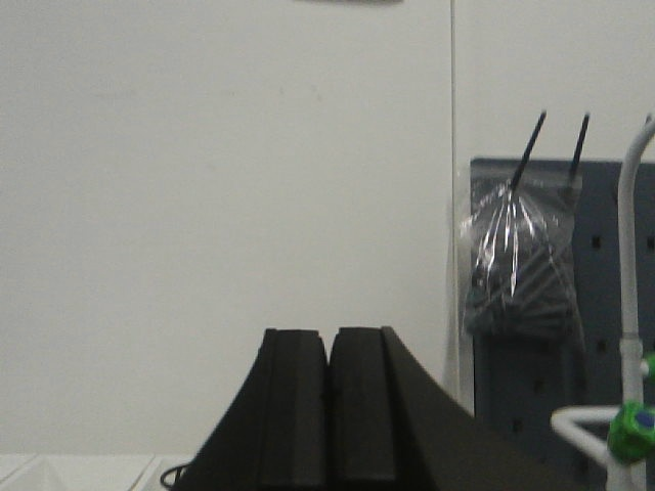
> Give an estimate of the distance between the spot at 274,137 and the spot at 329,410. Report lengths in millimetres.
779 millimeters.
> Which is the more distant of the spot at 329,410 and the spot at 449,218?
The spot at 449,218.
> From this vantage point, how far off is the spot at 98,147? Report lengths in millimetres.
816 millimeters.
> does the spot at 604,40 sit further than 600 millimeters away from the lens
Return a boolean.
True
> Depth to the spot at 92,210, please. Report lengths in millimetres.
806 millimeters.
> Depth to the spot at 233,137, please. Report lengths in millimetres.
831 millimeters.
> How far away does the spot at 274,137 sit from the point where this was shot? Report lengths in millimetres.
835 millimeters.
